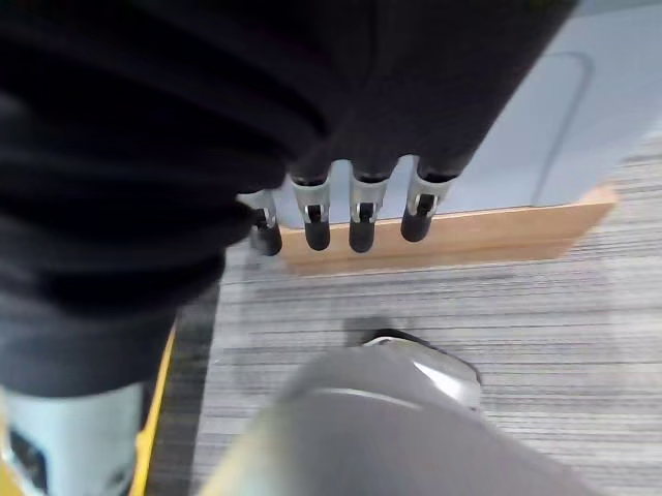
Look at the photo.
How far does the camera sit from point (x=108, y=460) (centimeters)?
14.9 centimeters.

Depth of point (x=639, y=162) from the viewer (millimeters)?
578 millimeters.

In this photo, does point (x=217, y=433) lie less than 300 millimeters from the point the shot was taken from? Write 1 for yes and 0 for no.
0

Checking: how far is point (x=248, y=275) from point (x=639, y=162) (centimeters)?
75.4 centimeters.

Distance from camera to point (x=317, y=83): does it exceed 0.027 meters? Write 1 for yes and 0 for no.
1

